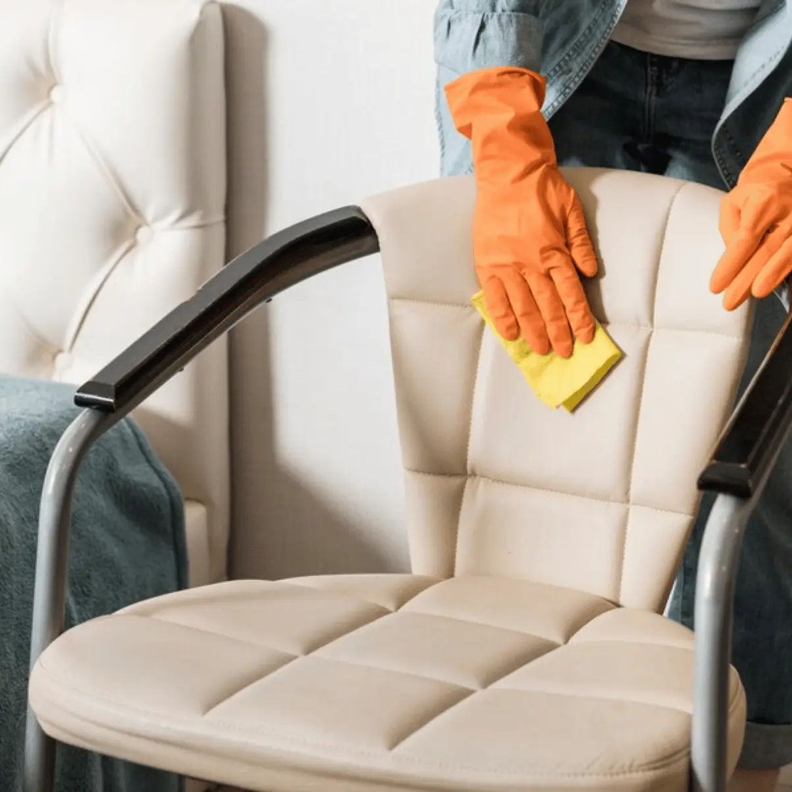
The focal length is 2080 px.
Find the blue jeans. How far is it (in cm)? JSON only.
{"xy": [783, 519], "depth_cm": 208.1}
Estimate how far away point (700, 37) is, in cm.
198.0
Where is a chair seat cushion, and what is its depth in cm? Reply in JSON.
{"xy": [385, 687], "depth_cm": 158.0}
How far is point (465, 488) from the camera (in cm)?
189.3
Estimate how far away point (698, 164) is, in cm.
202.5
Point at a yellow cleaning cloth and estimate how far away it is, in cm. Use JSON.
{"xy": [556, 367], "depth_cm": 182.0}
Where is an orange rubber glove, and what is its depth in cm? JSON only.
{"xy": [523, 212], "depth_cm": 180.5}
